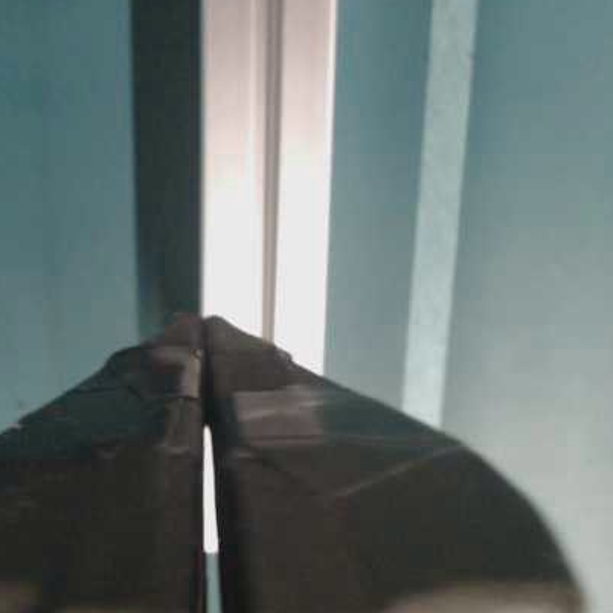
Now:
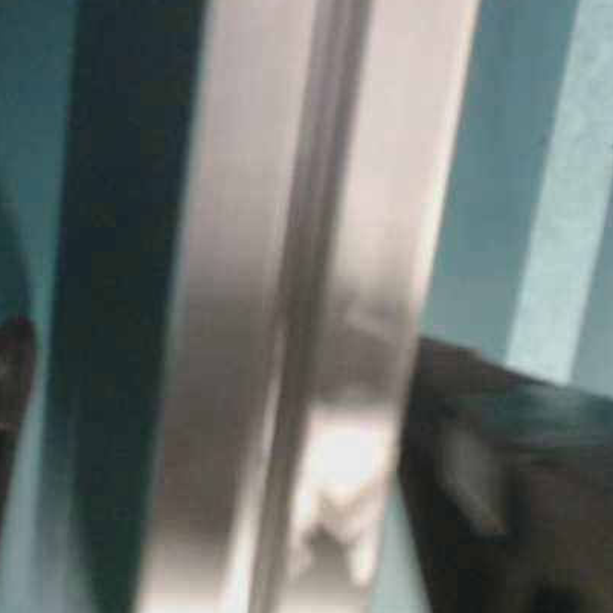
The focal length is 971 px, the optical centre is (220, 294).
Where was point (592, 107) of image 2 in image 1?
[451, 36]
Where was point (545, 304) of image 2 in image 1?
[435, 159]
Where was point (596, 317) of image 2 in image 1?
[468, 164]
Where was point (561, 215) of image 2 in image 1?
[439, 104]
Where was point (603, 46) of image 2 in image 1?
out of view
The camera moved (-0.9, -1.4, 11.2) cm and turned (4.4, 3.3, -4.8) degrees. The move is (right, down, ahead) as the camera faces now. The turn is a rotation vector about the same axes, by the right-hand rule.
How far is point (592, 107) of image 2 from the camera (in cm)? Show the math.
In image 1: (451, 36)
Lens distortion: small
Corrected for the turn = (451, 36) rotated by (-4.4, -3.3, 4.8) degrees = (406, 134)
Parallax in x = 406 - 592 = -186 px
Pixels from centre = 406 - 220 = 186 px
Depth = (focal length * move right - pixels from centre * move ahead) / parallax = (971 * (-0.9) - 186 * 11.2) / (-186) = (-873.9 - 2083.2) / (-186) = -2957.1 / (-186) = 15.9 cm
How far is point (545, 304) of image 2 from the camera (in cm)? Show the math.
In image 1: (435, 159)
Lens distortion: small
Corrected for the turn = (435, 159) rotated by (-4.4, -3.3, 4.8) degrees = (383, 251)
Parallax in x = 383 - 545 = -162 px
Pixels from centre = 383 - 220 = 163 px
Depth = (focal length * move right - pixels from centre * move ahead) / parallax = (971 * (-0.9) - 163 * 11.2) / (-162) = (-873.9 - 1825.6) / (-162) = -2699.5 / (-162) = 16.7 cm
